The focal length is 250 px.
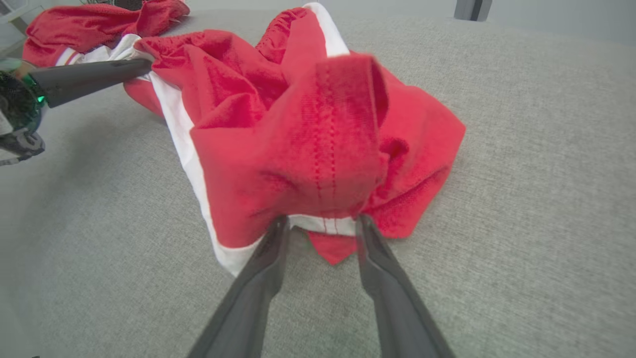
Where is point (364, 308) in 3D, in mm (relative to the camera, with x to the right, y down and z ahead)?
(22, 52, 116)

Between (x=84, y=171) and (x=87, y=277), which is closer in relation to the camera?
(x=87, y=277)

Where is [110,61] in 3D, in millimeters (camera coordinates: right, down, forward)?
(-167, -110, 189)

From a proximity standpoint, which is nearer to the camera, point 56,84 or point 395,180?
point 395,180

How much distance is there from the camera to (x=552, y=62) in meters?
0.194

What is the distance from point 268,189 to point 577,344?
139 mm

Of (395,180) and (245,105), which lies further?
(245,105)

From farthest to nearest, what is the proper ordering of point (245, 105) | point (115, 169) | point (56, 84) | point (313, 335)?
1. point (115, 169)
2. point (56, 84)
3. point (245, 105)
4. point (313, 335)

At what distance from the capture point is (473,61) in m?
0.204

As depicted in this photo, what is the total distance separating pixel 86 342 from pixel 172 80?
0.605 ft

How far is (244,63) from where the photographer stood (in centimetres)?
18.7

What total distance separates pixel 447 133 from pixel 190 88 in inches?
7.05

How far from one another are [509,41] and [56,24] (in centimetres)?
54.5

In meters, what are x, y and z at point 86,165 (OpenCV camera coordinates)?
(-0.212, -0.031, 0.218)

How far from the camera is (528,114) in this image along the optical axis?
16.0cm

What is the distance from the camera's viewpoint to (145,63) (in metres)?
0.201

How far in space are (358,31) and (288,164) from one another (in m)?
0.268

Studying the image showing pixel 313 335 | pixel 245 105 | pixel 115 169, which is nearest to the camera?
pixel 313 335

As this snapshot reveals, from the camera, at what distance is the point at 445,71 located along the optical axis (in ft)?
0.657

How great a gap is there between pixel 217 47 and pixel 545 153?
0.243 metres

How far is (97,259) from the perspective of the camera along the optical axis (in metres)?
0.166

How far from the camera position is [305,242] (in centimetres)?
13.7

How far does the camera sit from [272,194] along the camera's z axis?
0.290 ft
